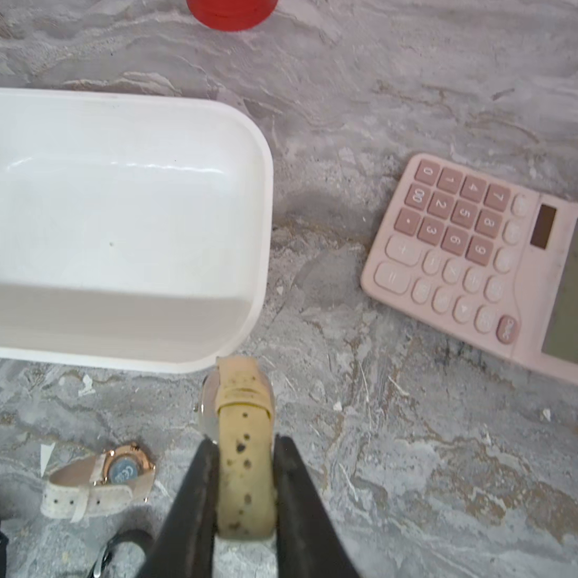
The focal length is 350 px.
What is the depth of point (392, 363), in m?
0.256
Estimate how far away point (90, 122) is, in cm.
26.4
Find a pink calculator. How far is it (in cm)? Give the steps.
Position in the image: (507, 264)
Edges: (475, 346), (527, 189)
Span in the image = √((527 − 475)² + (346 − 189)²) = 165 px
Physical span ≈ 12.0 cm
Distance from the camera = focal length × physical span / span in the image = 350 × 12.0 / 165 = 25.5 cm
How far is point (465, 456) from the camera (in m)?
0.239
